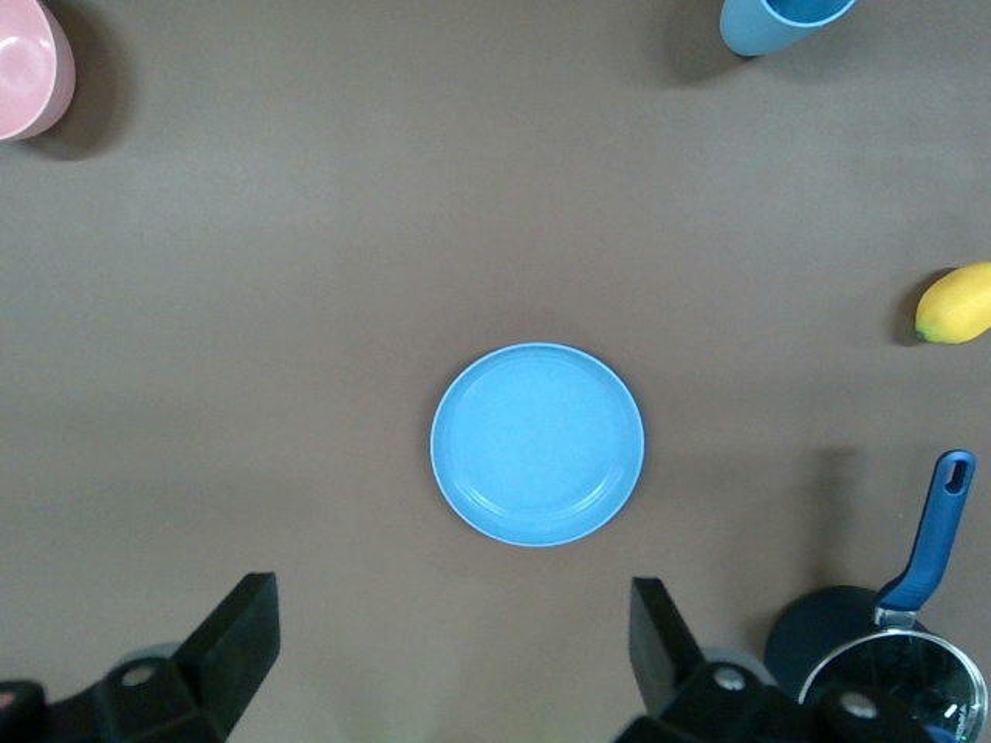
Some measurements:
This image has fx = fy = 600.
The blue plate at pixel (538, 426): left or right of the hand?
right
How far past the fingertips, in the pointing direction, is the blue plate in inches?
15.9
